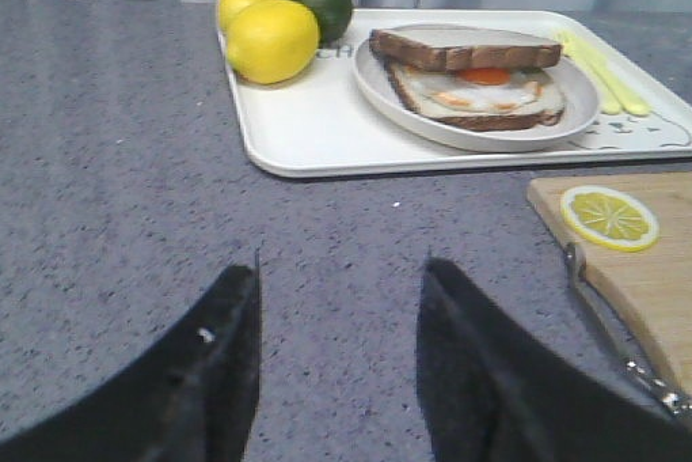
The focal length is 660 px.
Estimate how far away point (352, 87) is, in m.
0.554
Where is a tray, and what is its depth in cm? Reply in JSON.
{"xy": [311, 125], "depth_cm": 49.6}
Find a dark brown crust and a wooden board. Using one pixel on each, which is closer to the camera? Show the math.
Dark brown crust: at (449, 57), depth ≈ 49.0 cm
Wooden board: at (691, 295), depth ≈ 36.5 cm
Depths: 36.5 < 49.0
Closer to the camera: wooden board
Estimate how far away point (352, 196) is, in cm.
43.1
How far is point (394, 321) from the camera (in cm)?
34.5
